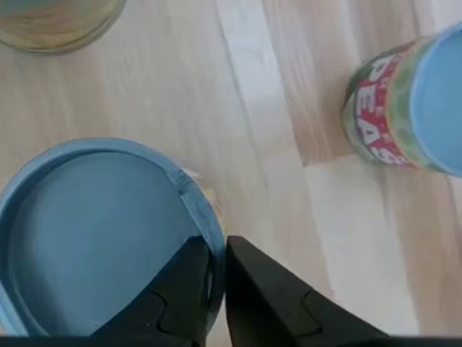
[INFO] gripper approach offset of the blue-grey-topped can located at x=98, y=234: 0.012 m
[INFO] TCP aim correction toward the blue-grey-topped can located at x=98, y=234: left 0.034 m and up 0.000 m
